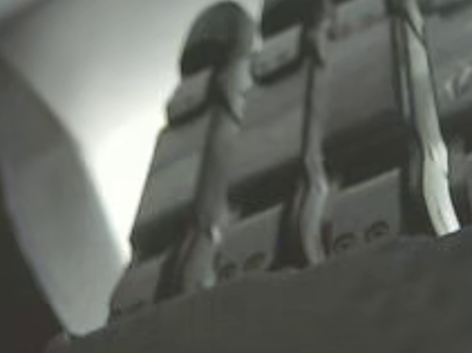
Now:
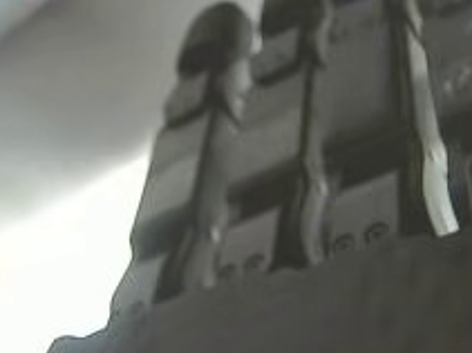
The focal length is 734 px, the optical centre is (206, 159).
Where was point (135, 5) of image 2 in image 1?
out of view
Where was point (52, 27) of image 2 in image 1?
out of view
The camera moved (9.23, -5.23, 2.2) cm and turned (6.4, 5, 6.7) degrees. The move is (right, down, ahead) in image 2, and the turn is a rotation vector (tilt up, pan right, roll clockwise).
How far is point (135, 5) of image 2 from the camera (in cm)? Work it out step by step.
Same point in image 1: out of view, so can't triangulate
Depth by eye ≈ 40.7 cm
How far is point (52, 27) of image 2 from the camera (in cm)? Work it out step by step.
Same point in image 1: out of view, so can't triangulate
Depth by eye ≈ 42.5 cm
